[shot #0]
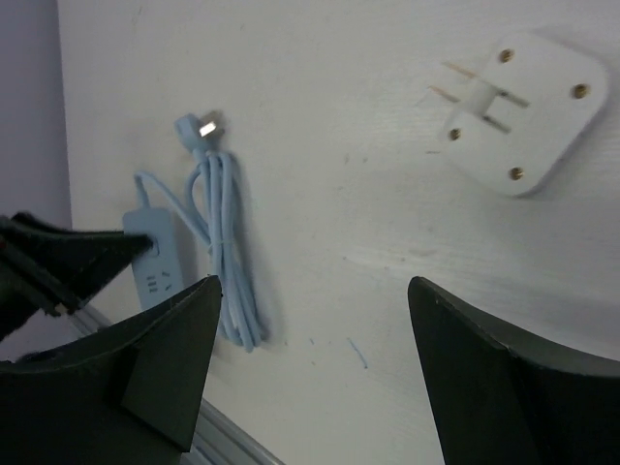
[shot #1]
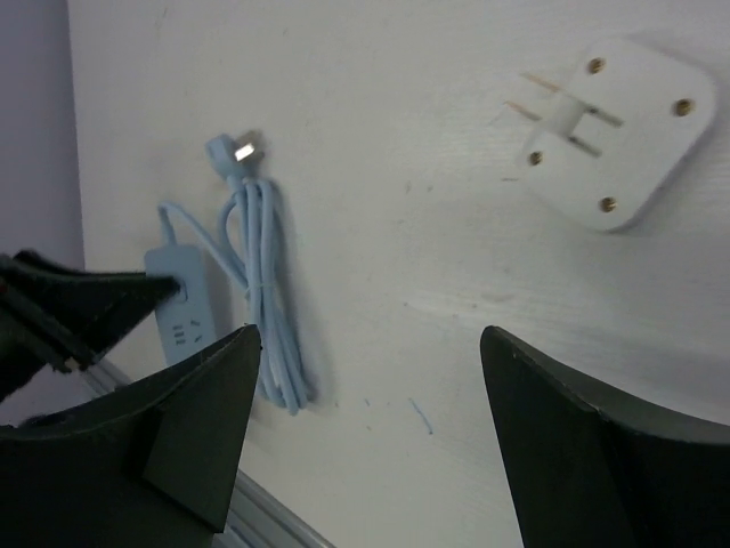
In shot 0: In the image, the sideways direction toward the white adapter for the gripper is right.
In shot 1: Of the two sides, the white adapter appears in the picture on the right.
